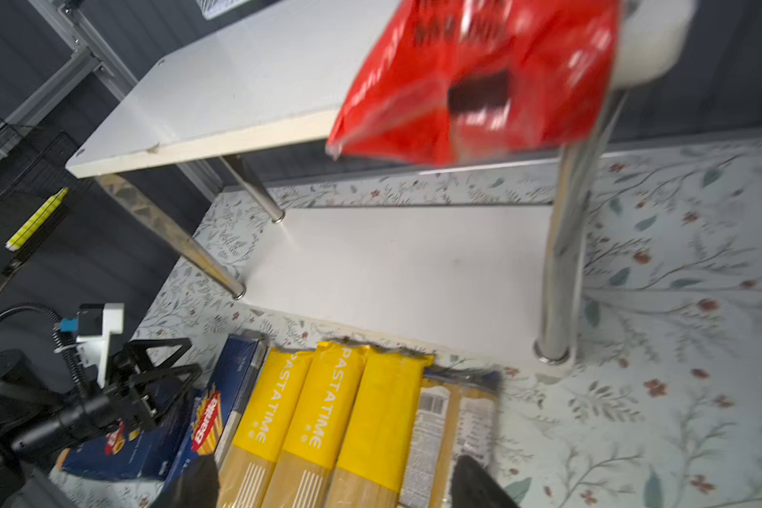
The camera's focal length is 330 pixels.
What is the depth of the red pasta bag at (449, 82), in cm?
9.0
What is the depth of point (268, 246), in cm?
60.6
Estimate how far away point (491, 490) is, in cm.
7.5
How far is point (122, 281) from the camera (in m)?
0.787
